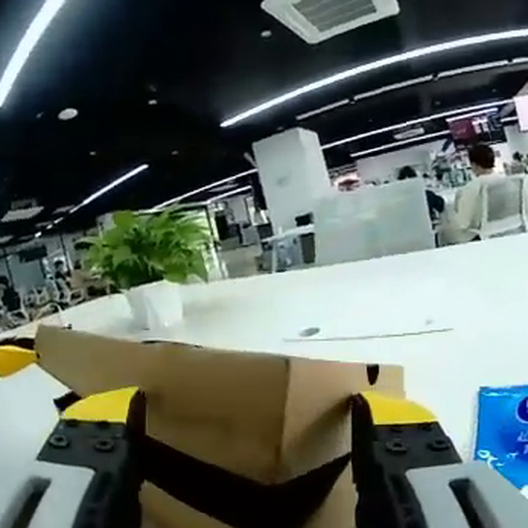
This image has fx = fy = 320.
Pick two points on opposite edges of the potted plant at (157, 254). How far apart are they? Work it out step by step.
Actual span ≈ 26.5 cm
Edges: (123, 291), (191, 220)
Apparent span = √((191 - 123)² + (291 - 220)²) = 98 px
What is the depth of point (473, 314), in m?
0.395
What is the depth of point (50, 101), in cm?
254.3
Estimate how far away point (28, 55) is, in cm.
161.1
